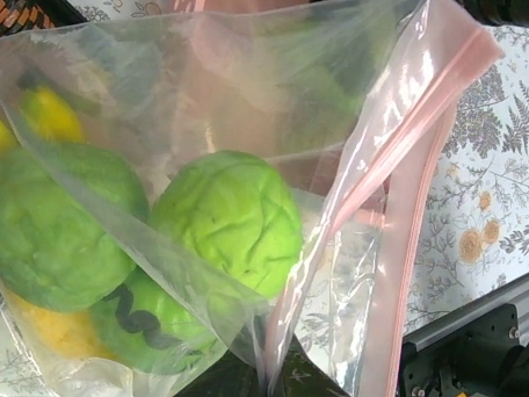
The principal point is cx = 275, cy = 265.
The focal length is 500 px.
Tell me the x, y and z of the banana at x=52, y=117 as seen from the camera, in cm, with x right, y up, z backward.

(-9.0, 6.0, -20.2)

